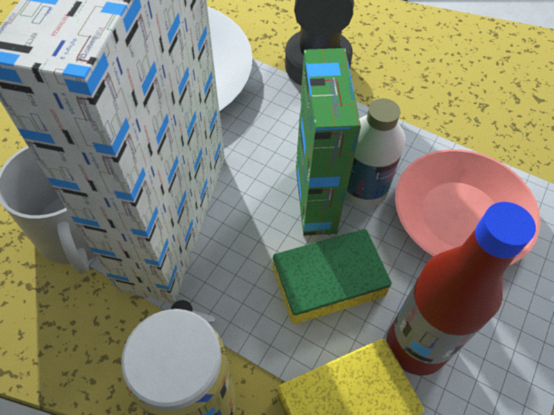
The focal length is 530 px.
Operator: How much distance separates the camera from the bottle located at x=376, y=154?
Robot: The bottle located at x=376, y=154 sits about 515mm away.
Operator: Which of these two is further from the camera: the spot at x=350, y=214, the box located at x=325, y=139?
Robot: The spot at x=350, y=214, by depth.
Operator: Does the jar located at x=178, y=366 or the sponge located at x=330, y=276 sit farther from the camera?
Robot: The sponge is further.
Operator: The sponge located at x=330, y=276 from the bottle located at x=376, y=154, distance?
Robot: About 127mm, straight-line.
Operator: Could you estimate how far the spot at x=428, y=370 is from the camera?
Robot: That's 478mm.
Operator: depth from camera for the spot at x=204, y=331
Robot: It's 362mm away.
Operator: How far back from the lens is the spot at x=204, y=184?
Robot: 553mm from the camera.
